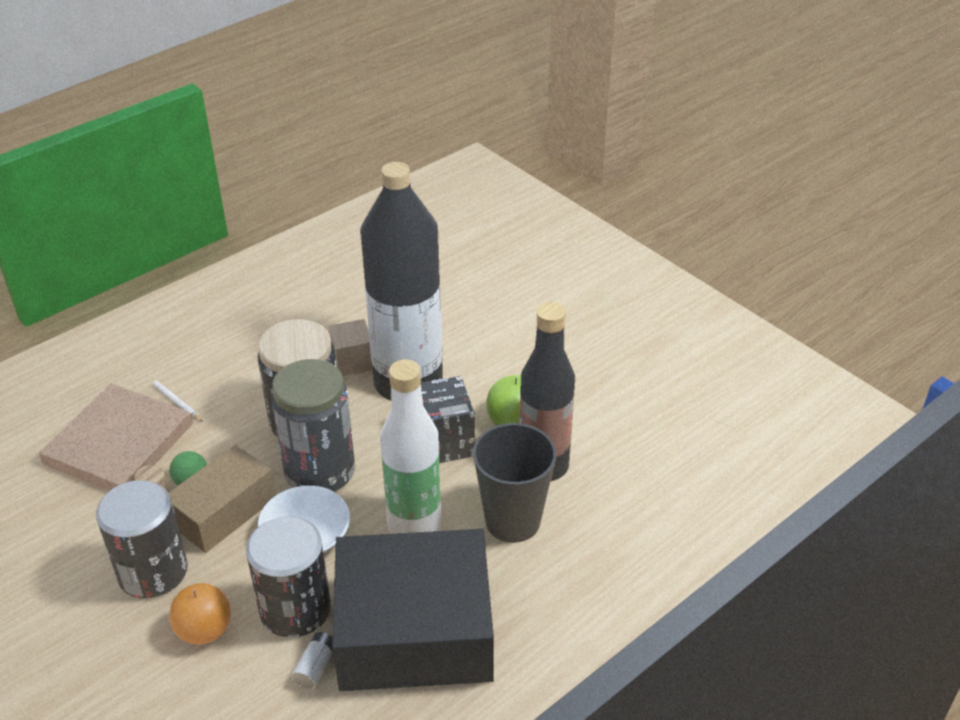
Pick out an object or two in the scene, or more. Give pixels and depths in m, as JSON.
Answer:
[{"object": "bottle", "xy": [549, 385], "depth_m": 1.249}, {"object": "pen", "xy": [176, 400], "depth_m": 1.439}]

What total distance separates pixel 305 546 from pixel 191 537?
198mm

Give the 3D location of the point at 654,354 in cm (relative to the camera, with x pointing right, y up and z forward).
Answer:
(22.5, 0.7, 150.9)

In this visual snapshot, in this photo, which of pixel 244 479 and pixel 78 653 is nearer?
pixel 78 653

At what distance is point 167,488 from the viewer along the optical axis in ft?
4.382

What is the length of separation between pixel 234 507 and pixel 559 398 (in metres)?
0.372

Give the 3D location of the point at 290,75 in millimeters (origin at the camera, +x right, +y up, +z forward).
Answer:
(-612, 919, 3784)

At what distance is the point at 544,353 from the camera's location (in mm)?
1234

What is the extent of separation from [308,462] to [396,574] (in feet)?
0.644

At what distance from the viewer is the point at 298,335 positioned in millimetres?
1343

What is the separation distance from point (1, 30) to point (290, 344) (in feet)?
8.702

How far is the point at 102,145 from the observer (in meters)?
2.736

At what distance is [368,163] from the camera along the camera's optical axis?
3397 millimetres

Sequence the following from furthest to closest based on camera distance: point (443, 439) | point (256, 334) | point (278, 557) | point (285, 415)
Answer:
point (256, 334), point (443, 439), point (285, 415), point (278, 557)

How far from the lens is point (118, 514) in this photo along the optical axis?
117.0 cm

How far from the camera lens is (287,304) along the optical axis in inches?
62.46

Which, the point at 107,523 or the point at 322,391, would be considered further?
the point at 322,391

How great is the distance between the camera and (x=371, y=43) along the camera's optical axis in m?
3.945
